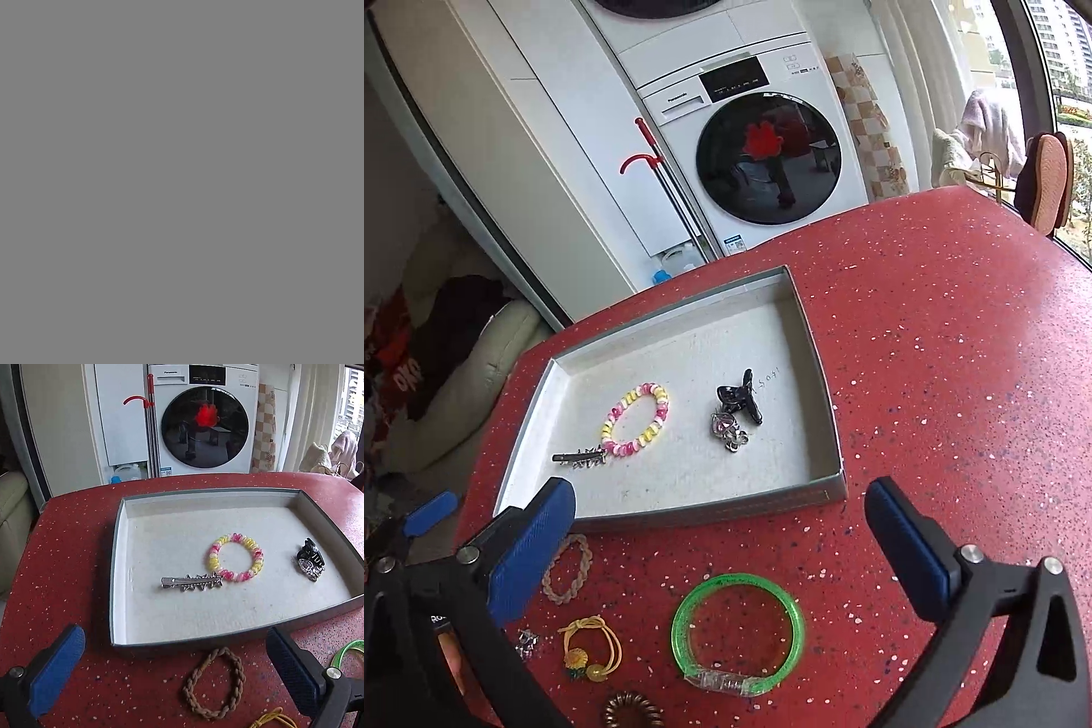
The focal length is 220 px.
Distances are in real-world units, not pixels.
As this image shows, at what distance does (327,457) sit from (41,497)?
129.5cm

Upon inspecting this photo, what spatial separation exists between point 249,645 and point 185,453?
45.78 inches

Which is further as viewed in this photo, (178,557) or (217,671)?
(178,557)

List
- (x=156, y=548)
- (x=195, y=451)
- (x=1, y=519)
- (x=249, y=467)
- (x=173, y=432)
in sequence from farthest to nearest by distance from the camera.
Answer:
(x=249, y=467) → (x=195, y=451) → (x=173, y=432) → (x=1, y=519) → (x=156, y=548)

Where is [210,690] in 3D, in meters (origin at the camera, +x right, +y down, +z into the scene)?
(0.025, 0.116, 0.146)

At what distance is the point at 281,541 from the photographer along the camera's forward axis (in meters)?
0.272

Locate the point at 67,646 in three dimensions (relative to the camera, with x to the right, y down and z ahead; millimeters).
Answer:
(-53, 46, 82)

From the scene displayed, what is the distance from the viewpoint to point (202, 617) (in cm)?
19.5

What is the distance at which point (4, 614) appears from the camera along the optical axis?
0.630ft

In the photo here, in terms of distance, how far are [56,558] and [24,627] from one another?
106mm

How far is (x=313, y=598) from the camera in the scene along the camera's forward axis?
205mm

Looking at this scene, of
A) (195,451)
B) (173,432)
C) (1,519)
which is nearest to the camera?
(1,519)

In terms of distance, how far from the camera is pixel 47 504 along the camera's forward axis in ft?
1.202

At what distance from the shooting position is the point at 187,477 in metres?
0.416

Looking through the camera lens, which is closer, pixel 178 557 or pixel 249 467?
pixel 178 557

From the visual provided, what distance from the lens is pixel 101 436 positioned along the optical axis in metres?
0.968

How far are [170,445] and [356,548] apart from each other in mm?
1064

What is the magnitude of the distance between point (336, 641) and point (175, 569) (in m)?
0.198

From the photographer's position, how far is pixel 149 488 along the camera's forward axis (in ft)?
1.267

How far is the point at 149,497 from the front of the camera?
0.974 feet

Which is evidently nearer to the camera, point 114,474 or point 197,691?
point 197,691

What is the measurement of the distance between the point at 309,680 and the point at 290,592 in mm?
167

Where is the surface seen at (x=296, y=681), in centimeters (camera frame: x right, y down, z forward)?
(4.8, 5.4, 6.7)
